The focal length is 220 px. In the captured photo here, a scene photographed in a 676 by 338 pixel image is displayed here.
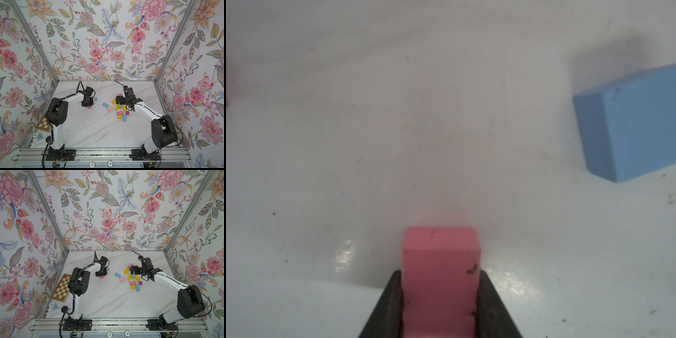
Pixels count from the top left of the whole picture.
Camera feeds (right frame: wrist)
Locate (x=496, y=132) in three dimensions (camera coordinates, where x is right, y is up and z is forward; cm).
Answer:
(1.7, 1.3, 8.4)

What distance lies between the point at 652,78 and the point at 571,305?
0.091m

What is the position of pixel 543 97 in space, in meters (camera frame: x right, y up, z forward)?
(0.033, 0.024, 0.082)

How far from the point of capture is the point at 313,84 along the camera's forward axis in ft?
0.245

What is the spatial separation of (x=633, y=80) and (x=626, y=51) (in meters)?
0.018

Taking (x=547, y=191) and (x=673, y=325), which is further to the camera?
(x=673, y=325)

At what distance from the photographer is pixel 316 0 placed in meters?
0.069

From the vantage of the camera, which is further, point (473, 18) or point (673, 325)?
point (673, 325)

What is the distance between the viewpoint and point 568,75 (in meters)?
0.080

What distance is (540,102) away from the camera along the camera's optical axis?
0.082 m

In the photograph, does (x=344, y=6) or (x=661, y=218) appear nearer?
(x=344, y=6)

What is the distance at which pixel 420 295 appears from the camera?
0.271 feet

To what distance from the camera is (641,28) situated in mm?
78

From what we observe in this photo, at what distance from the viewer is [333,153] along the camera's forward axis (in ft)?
0.267

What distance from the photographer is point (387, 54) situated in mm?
74

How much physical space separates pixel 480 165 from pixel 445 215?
0.078ft

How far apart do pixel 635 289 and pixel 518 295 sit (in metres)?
0.052

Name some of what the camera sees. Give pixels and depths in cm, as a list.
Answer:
- blue cube (638, 122): 7.3 cm
- pink oblong block (441, 254): 8.1 cm
